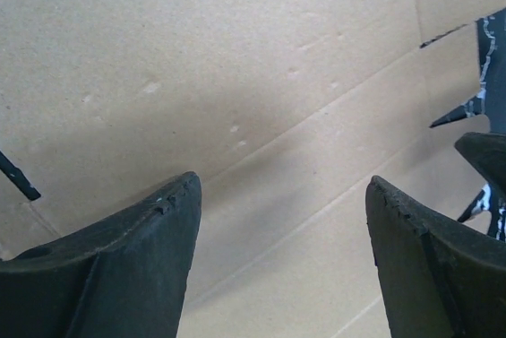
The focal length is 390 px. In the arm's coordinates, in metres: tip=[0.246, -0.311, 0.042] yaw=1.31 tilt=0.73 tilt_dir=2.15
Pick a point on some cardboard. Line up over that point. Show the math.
Cardboard: pixel (153, 47)
Going straight down, the gripper lands at: (254, 159)
Gap right in the image ≈ -0.037 m
Gap up in the image ≈ 0.050 m
Image right, in the arm's axes = (cos(yaw), sin(yaw)) = (cos(1.31), sin(1.31)) = (0.258, 0.966)
Image up, in the arm's axes = (-sin(yaw), cos(yaw)) = (-0.966, 0.258)
Move = gap right × image right + gap up × image up = -0.037 × (0.258, 0.966) + 0.050 × (-0.966, 0.258) = (-0.058, -0.023) m
Goal = tip + move = (0.246, -0.311) + (-0.058, -0.023) = (0.188, -0.334) m
Length of the move = √((-0.058)² + (-0.023)²) = 0.062 m
Lined up before moving (within 0.02 m)? 0.062 ≥ 0.02, so no
